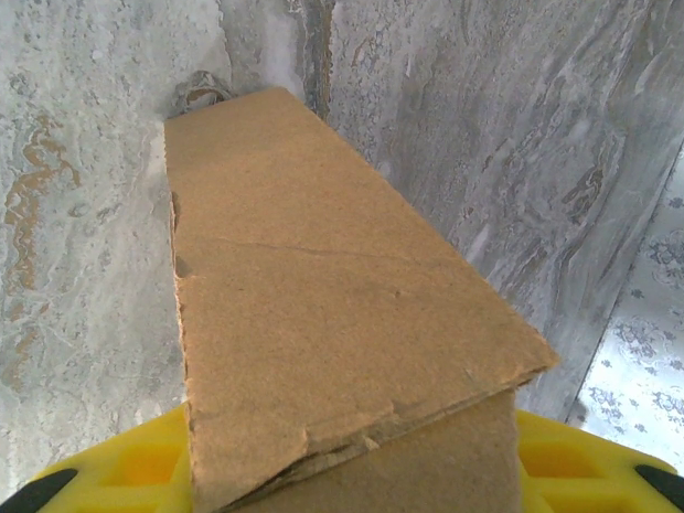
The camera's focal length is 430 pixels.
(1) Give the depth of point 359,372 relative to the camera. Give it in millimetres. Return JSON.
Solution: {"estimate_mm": 66}
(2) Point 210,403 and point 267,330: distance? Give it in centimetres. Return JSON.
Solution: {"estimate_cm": 1.5}
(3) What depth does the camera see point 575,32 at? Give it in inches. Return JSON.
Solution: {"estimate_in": 10.3}
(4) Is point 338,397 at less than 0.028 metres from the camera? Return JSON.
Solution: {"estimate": false}
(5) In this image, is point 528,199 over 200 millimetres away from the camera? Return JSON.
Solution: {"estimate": true}
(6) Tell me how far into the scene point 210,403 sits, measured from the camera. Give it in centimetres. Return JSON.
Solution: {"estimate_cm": 6.4}
